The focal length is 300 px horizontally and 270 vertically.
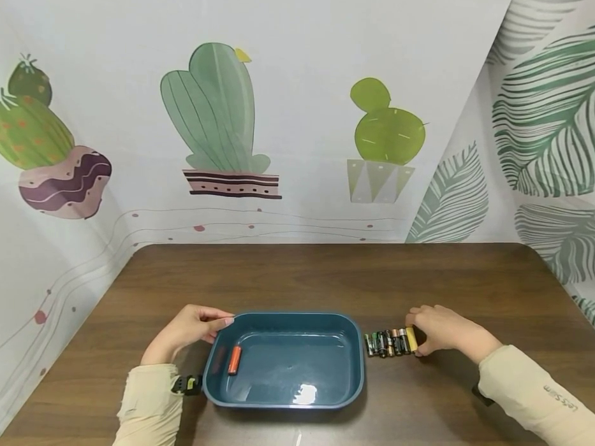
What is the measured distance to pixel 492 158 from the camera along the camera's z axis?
21.24 inches

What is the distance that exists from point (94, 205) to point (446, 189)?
705 millimetres

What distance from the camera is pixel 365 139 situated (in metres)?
0.52

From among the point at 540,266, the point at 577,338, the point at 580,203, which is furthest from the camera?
the point at 540,266

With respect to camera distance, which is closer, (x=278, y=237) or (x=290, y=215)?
(x=290, y=215)

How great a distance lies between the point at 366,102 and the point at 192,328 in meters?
0.47

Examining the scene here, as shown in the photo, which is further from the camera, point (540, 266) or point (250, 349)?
point (540, 266)

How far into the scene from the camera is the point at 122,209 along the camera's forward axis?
0.72 metres

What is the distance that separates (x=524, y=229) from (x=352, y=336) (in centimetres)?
49.2

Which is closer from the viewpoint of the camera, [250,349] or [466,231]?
[250,349]

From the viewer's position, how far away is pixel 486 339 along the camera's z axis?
39.1cm

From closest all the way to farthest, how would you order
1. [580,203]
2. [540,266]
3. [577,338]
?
[580,203] → [577,338] → [540,266]

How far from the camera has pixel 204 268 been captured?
29.20 inches

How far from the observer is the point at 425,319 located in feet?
1.52

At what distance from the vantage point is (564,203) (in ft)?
1.52

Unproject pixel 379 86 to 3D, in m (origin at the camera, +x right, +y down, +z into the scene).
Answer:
(0.124, -0.231, 0.445)

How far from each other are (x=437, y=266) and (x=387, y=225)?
159 mm

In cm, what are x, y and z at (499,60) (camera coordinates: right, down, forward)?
(28.8, -25.9, 39.8)

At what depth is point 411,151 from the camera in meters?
0.52

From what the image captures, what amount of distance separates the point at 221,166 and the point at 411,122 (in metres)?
0.36

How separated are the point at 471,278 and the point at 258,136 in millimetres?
558

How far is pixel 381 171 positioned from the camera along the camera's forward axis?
1.869ft

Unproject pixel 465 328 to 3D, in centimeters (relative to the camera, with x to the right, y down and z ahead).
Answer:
(24.5, 17.1, 41.3)
